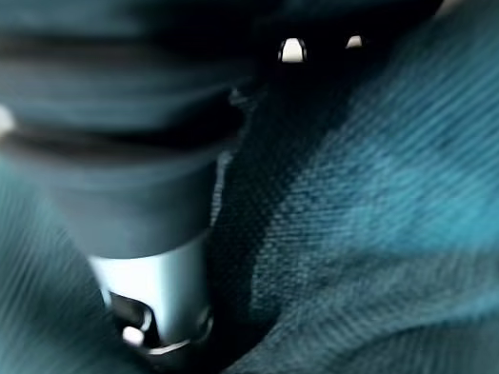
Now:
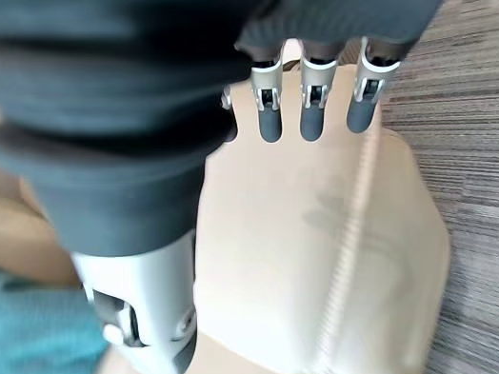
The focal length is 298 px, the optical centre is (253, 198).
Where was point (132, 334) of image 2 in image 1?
on the gripper
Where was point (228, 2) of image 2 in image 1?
on the gripper
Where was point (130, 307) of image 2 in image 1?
on the gripper
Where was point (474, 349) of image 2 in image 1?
out of view
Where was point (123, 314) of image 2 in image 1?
on the gripper
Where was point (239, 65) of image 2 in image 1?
on the gripper
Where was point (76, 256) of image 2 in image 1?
on the gripper
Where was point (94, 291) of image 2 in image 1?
on the gripper
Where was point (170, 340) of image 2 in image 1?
on the gripper
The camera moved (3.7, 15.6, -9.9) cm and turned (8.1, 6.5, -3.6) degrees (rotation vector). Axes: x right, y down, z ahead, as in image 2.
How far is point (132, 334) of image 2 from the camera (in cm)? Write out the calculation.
Same point in image 1: it moves with the camera, so can't triangulate
Depth ≈ 8.1 cm
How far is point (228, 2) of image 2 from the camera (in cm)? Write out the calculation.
Same point in image 1: it moves with the camera, so can't triangulate
Depth ≈ 5.1 cm
